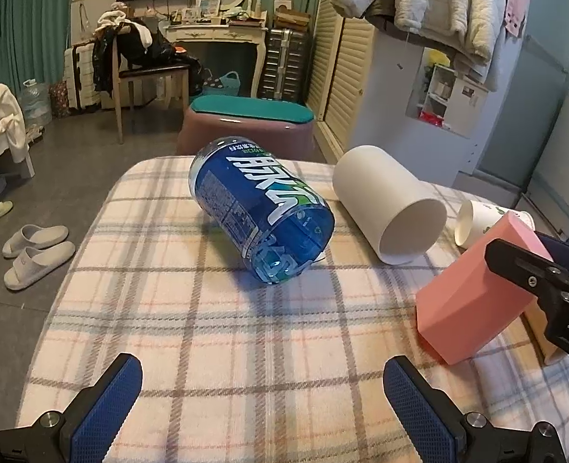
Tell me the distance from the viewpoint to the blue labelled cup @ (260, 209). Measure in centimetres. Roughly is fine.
17 centimetres or so.
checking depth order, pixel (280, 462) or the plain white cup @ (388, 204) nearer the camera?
Pixel (280, 462), I think.
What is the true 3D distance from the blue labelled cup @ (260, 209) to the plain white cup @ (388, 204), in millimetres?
roughly 103 millimetres
